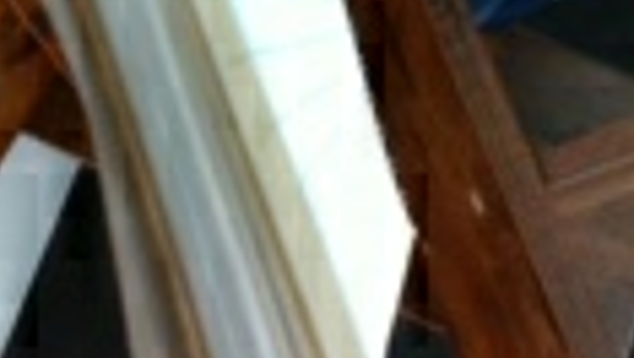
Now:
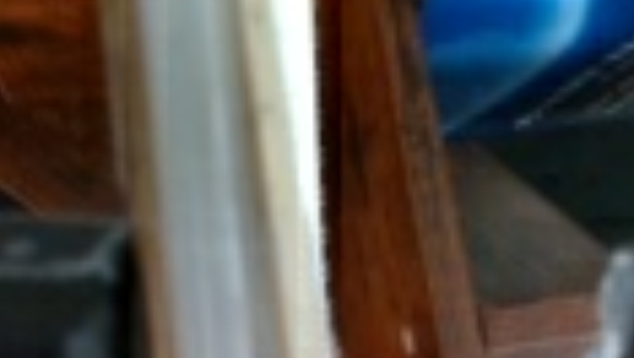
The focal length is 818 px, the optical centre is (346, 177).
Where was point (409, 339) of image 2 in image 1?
[476, 199]
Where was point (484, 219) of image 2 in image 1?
[540, 94]
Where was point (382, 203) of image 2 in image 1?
[425, 81]
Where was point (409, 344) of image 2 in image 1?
[477, 204]
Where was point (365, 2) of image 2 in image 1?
out of view
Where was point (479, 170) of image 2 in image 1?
[526, 48]
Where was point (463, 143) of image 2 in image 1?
[504, 26]
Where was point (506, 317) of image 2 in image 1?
[561, 152]
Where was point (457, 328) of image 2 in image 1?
[516, 172]
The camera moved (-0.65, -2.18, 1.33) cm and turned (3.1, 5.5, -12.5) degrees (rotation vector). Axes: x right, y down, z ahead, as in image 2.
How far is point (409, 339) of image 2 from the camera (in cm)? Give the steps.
Same point in image 1: (476, 199)
Lens distortion: small
With the camera's turn undone = (476, 199) rotated by (-3.1, -5.5, 12.5) degrees = (385, 262)
Shift in y = 262 - 339 = -77 px
Pixels from centre = 262 - 177 = 85 px
Depth = (focal length · move down - pixels from centre · move ahead) / shift = (818 · (-2.18) - 85 · 1.33) / (-77) = (-1783.24 - 113.05) / (-77) = -1896.29 / (-77) = 24.6 cm
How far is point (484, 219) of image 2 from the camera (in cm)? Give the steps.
Same point in image 1: (540, 94)
Lens distortion: small
With the camera's turn undone = (540, 94) rotated by (-3.1, -5.5, 12.5) degrees = (467, 174)
Shift in y = 174 - 219 = -45 px
Pixels from centre = 174 - 177 = -3 px
Depth = (focal length · move down - pixels from centre · move ahead) / shift = (818 · (-2.18) - (-3) · 1.33) / (-45) = (-1783.24 - (-3.99)) / (-45) = -1779.25 / (-45) = 39.5 cm
